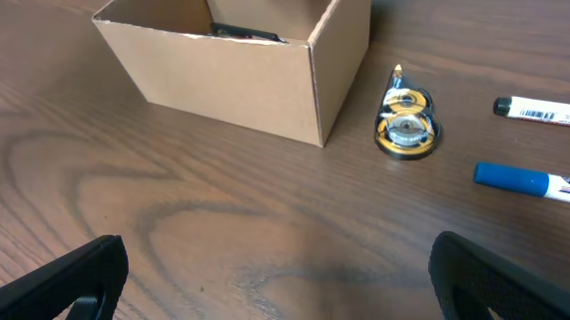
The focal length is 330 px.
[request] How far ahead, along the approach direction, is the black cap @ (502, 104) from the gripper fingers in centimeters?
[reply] About 16.0 cm
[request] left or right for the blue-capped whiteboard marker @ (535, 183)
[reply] Right
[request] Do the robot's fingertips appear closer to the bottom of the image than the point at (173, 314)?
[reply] No
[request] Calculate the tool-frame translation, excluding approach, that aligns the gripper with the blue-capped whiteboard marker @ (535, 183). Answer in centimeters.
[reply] Right: 16.2 cm, down: 3.7 cm
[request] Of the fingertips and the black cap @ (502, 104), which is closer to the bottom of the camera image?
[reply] The fingertips
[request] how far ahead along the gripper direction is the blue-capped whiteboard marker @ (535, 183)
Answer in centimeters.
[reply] About 10.0 cm
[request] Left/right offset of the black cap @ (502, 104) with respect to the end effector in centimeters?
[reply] Right: 17.0 cm
